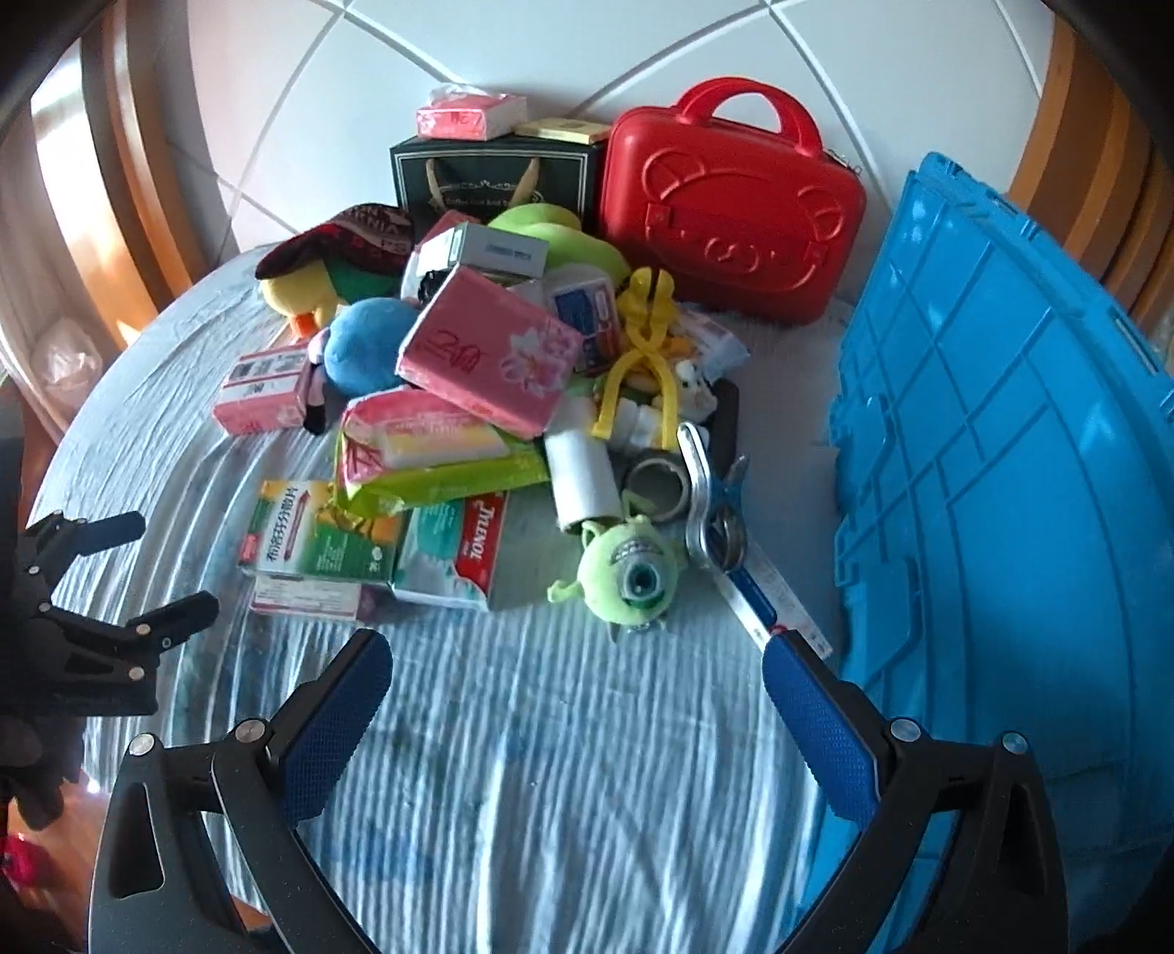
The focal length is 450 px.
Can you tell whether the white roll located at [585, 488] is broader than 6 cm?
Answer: no
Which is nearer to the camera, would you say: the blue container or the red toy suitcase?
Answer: the blue container
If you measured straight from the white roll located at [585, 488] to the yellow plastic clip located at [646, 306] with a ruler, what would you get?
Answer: about 19.3 cm
